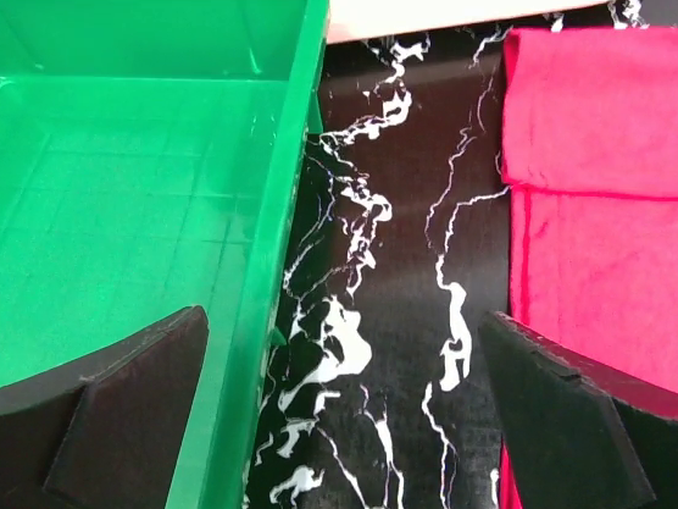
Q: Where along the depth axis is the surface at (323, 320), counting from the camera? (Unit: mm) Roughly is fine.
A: The depth is 229mm.
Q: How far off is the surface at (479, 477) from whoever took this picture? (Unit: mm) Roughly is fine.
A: About 191mm.
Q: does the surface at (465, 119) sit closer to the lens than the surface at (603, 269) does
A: No
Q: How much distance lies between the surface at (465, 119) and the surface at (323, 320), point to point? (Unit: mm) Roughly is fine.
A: It comes to 148mm.
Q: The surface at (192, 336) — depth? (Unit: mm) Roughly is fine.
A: 138mm.
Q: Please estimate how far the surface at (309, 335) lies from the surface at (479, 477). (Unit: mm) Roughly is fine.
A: I get 97mm.
